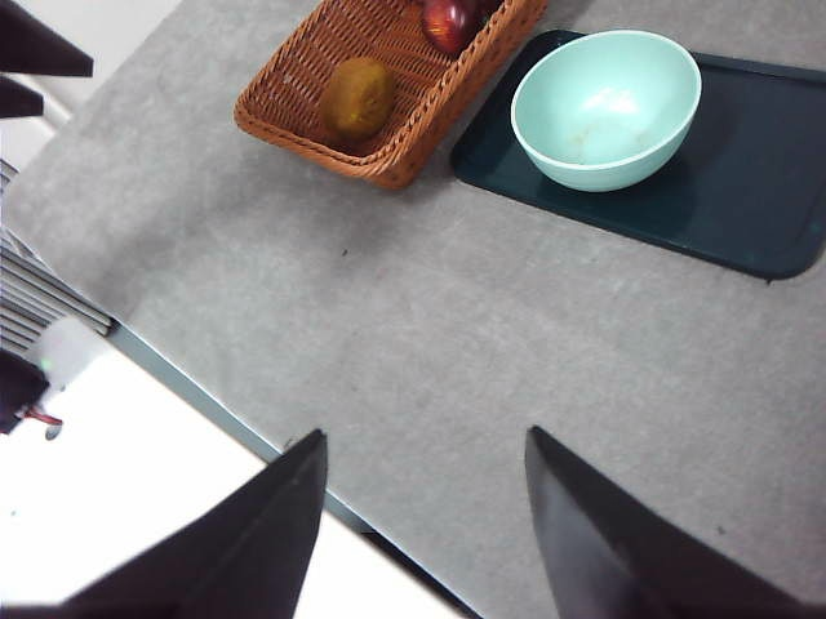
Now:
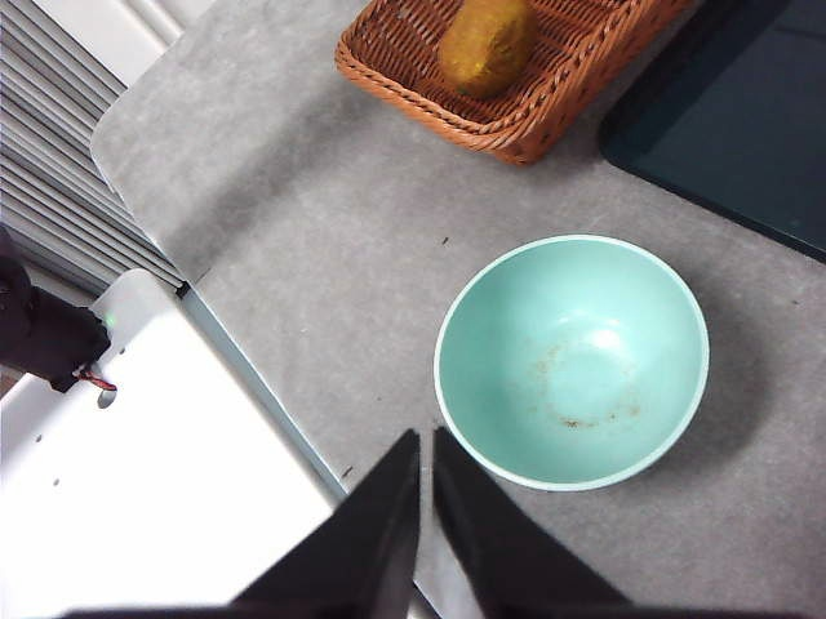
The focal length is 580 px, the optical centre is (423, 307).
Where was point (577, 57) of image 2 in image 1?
[425, 104]
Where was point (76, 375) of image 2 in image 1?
[20, 416]
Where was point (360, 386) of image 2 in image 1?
[289, 375]
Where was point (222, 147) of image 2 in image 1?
[135, 202]
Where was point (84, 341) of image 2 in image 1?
[23, 384]
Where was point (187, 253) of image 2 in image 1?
[114, 295]
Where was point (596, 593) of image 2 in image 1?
on the gripper
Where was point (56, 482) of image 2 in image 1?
[13, 514]
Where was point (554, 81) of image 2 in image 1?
[410, 123]
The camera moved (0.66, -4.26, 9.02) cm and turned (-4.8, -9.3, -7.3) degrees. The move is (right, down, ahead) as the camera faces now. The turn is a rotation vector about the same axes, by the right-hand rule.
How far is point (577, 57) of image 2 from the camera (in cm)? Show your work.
Match in image 1: (425, 104)
Lens distortion: small
With the camera's turn undone = (425, 104) rotated by (4.8, 9.3, 7.3) degrees = (552, 52)
Disparity in x = 552 - 577 = -25 px
Pixels from centre = 552 - 423 = 129 px
Depth = (focal length × move right - pixels from centre × move ahead) / disparity = (580 × 0.66 - 129 × 9.02) / (-25) = (382.8 - 1163.58) / (-25) = -780.78 / (-25) = 31.2 cm
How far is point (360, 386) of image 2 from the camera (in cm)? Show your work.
Match in image 1: (289, 375)
Lens distortion: small
With the camera's turn undone = (289, 375) rotated by (4.8, 9.3, 7.3) degrees = (381, 314)
Disparity in y = 314 - 386 = -72 px
Pixels from centre = 314 - 307 = 7 px
Depth = (focal length × move down - pixels from centre × move ahead) / disparity = (580 × (-4.26) - 7 × 9.02) / (-72) = (-2470.8 - 63.14) / (-72) = -2533.94 / (-72) = 35.2 cm
